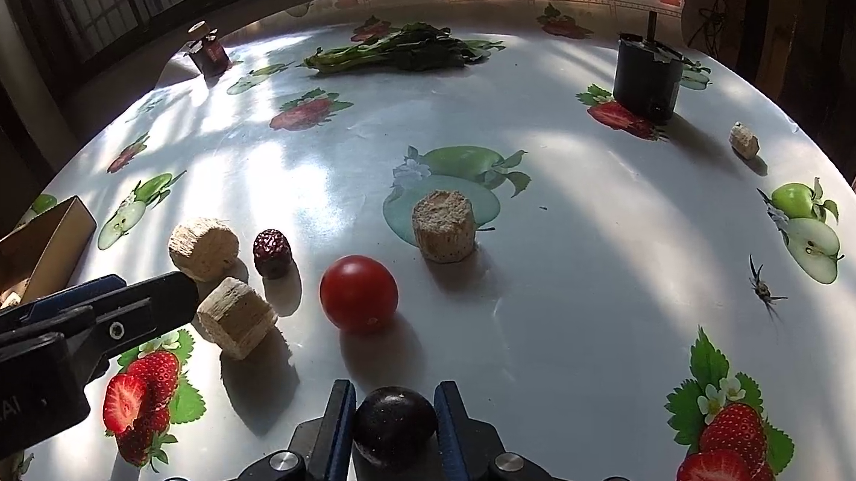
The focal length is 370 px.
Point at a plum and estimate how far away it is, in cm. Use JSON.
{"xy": [395, 424], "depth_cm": 10.5}
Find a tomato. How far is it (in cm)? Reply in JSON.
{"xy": [358, 292], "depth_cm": 13.4}
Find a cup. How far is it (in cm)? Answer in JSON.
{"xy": [646, 79], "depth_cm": 19.6}
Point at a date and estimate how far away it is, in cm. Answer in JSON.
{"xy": [272, 253], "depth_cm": 16.5}
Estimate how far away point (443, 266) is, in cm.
16.3
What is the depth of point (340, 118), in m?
0.27
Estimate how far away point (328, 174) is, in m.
0.22
